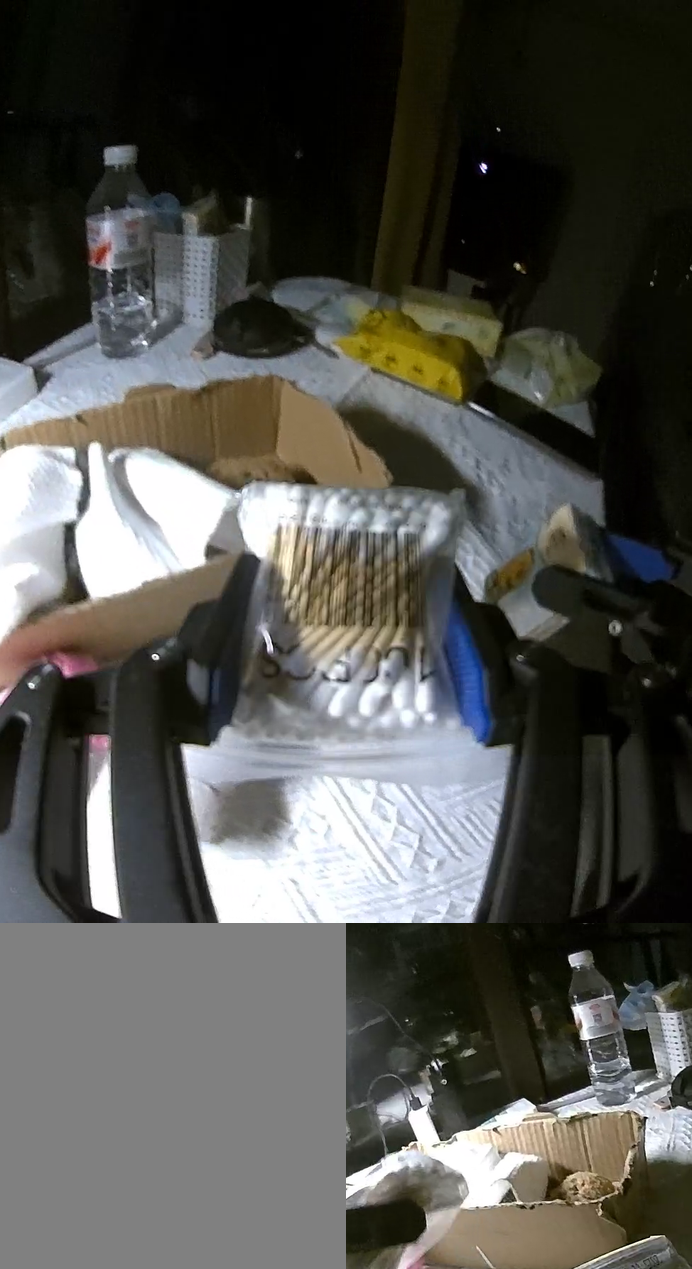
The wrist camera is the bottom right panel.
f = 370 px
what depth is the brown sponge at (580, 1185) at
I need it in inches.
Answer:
11 inches
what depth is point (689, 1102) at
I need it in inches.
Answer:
16 inches
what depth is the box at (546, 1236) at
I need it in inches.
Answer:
9 inches
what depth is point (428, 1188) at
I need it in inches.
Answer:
6 inches
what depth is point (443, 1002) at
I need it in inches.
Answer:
25 inches
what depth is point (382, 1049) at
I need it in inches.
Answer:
24 inches
